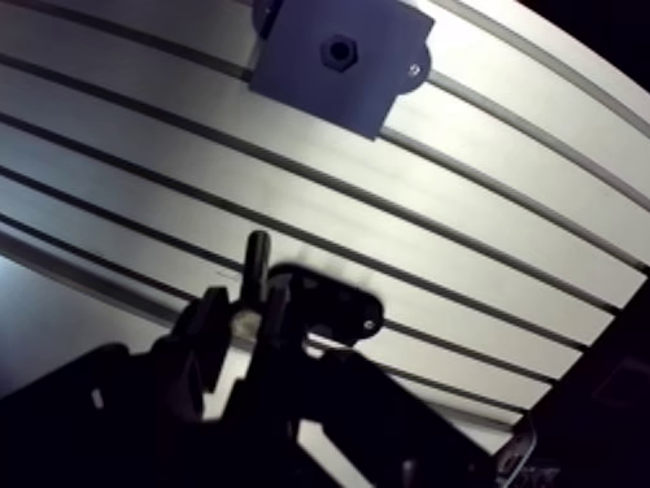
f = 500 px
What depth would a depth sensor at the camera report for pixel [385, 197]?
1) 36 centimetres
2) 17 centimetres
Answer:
1
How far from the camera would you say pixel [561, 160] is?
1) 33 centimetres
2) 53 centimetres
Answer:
1
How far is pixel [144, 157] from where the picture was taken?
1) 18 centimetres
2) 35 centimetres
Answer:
2
